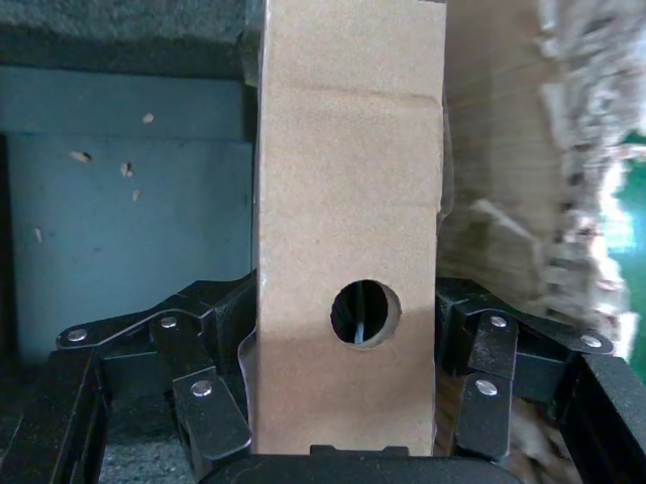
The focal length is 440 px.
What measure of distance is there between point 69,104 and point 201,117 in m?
0.077

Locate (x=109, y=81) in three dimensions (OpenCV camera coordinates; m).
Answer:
(-0.129, -0.097, 0.262)

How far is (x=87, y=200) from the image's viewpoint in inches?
10.76

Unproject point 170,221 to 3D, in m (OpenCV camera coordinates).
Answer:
(-0.101, -0.014, 0.288)

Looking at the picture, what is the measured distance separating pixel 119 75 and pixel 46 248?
118mm

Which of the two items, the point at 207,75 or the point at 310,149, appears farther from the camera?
the point at 207,75

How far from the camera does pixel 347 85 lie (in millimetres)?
122

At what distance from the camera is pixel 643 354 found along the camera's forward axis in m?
0.390

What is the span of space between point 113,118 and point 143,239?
3.05 inches

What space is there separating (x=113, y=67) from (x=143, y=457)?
22.8 cm

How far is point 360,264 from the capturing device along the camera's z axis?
0.406ft

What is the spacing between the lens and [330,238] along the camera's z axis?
4.81 inches

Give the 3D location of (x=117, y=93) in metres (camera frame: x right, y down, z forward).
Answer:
(-0.125, -0.091, 0.264)

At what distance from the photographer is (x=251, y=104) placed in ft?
0.934

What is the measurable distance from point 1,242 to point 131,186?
0.299 ft

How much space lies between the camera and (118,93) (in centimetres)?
26.4

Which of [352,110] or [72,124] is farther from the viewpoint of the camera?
[72,124]

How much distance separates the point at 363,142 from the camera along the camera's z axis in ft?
0.405

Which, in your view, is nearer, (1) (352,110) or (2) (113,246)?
(1) (352,110)

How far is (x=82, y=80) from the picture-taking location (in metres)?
0.258
